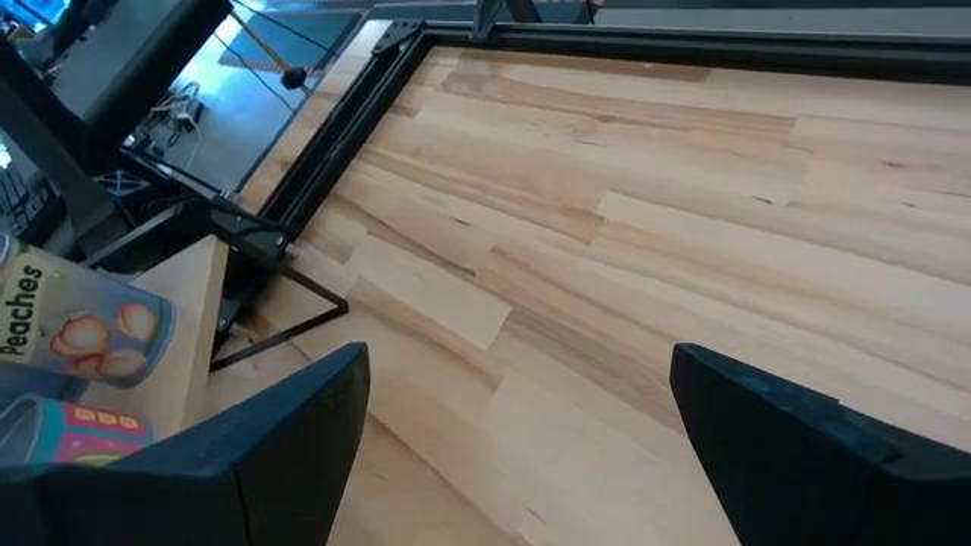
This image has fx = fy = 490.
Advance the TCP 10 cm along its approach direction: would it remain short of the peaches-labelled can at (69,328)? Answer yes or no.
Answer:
Yes.
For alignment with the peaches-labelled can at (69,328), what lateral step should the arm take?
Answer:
Left: 25.2 cm.
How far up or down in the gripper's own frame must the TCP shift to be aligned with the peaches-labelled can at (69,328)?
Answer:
Down: 7.3 cm.
